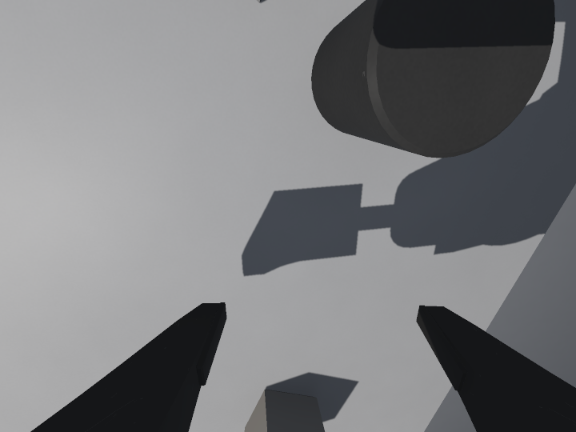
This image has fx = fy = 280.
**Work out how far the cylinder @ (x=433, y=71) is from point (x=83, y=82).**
around 98 millimetres

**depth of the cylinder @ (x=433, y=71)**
around 52 millimetres

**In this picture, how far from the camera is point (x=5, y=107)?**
around 86 millimetres

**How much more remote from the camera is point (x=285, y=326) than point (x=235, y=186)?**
around 29 millimetres

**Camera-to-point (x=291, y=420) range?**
around 137 millimetres

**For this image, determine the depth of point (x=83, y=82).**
around 87 millimetres

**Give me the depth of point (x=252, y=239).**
around 115 millimetres

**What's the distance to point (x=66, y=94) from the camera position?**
around 87 millimetres

